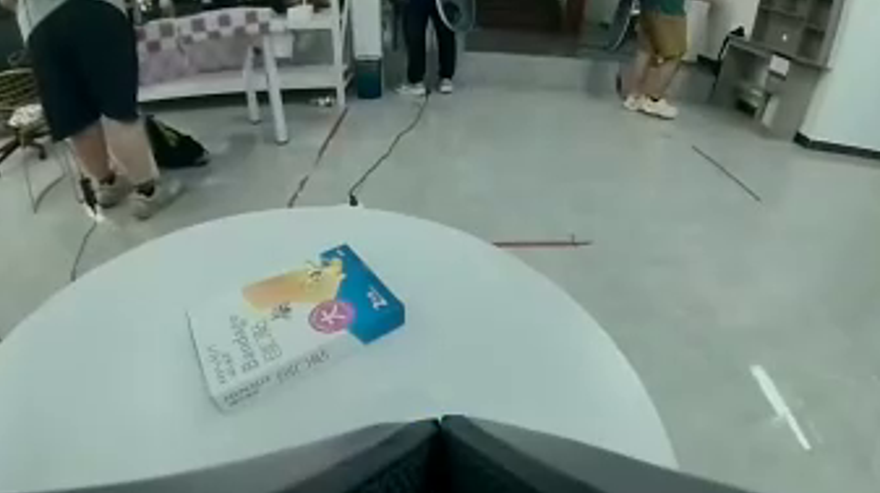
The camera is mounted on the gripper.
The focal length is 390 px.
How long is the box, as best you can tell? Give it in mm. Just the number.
128
